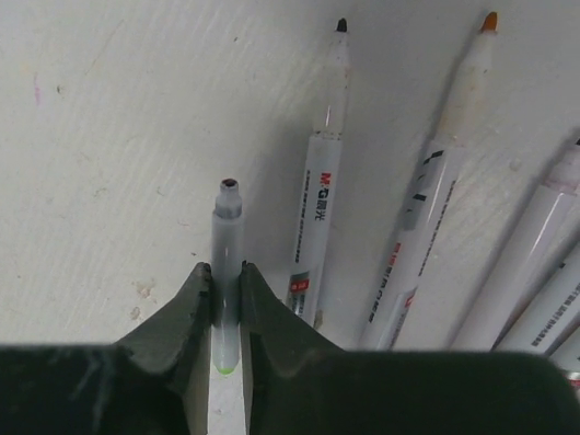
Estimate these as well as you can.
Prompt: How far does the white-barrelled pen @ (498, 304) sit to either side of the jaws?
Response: right: 82 mm

